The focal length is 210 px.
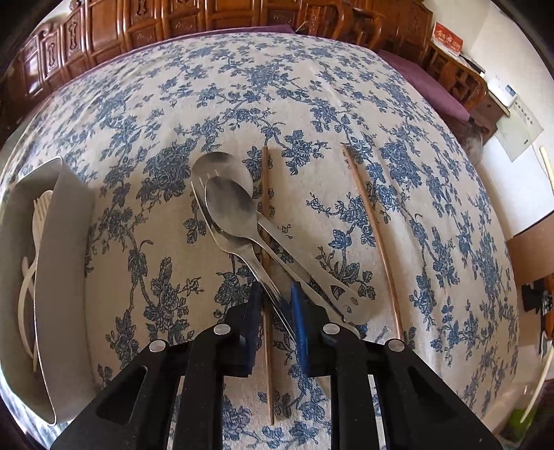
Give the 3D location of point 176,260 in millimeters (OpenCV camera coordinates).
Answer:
(-68, 17, 133)

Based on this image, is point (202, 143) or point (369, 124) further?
point (369, 124)

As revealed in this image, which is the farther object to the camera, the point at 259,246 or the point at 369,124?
the point at 369,124

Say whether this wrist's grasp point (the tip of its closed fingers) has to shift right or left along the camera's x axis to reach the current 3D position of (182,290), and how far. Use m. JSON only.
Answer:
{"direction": "left", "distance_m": 0.061}

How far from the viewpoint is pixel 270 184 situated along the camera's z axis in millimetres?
162

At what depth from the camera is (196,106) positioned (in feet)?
0.641

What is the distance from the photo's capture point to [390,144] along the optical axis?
20.1cm

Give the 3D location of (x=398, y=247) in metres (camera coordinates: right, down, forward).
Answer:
(0.099, 0.010, 0.153)

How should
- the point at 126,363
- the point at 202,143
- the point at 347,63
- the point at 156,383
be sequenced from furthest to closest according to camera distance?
1. the point at 347,63
2. the point at 202,143
3. the point at 126,363
4. the point at 156,383

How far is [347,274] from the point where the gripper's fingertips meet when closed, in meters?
0.051

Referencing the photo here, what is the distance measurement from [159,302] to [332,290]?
116 millimetres

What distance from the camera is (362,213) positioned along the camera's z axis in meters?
0.161

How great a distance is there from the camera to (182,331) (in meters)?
0.116

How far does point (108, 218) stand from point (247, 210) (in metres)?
0.121

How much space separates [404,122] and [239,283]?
29.3 cm

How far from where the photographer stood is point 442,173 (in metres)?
0.199

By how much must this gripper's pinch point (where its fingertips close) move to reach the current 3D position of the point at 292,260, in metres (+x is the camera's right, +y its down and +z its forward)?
(0.010, -0.018, 0.011)

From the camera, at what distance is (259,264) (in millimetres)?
136

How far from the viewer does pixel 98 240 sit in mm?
130

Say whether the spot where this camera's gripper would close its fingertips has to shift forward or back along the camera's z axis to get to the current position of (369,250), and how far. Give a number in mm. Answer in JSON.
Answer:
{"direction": "forward", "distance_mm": 19}

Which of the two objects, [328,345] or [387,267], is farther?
[387,267]

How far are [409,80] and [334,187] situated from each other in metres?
0.780

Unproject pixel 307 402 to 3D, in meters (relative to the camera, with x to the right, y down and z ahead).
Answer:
(0.020, 0.109, 0.106)

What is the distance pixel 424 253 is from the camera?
15.4 centimetres

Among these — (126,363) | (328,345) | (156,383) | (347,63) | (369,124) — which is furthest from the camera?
(347,63)

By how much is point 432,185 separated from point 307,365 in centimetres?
23.0
